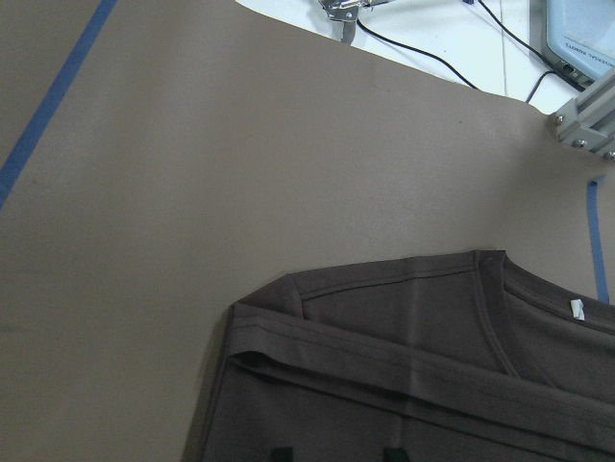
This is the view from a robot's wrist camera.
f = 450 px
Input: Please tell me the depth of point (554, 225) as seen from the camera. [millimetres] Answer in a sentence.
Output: The depth of point (554, 225) is 346 millimetres.
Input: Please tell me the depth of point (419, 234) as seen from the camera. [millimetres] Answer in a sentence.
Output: The depth of point (419, 234) is 308 millimetres.
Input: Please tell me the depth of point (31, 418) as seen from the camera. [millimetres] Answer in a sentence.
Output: The depth of point (31, 418) is 205 millimetres.
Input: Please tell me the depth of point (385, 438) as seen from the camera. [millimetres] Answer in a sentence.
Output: The depth of point (385, 438) is 244 millimetres.
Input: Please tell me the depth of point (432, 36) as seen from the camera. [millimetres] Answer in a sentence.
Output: The depth of point (432, 36) is 569 millimetres.
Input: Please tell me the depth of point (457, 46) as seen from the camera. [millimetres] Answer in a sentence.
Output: The depth of point (457, 46) is 574 millimetres.
